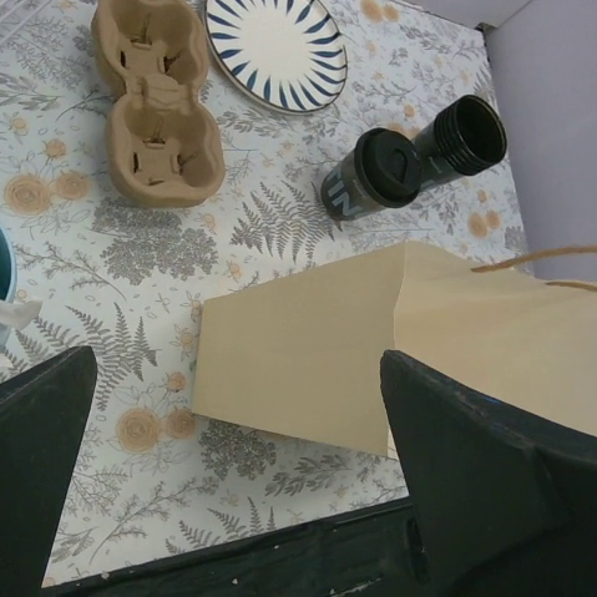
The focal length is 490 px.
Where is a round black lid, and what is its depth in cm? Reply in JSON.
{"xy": [388, 160], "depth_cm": 51.1}
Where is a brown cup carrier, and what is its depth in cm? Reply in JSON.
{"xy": [152, 57], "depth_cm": 50.3}
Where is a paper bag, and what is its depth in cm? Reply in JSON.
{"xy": [291, 348], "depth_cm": 33.9}
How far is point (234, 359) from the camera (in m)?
0.407
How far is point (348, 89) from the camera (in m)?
0.662
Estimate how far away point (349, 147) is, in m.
0.638
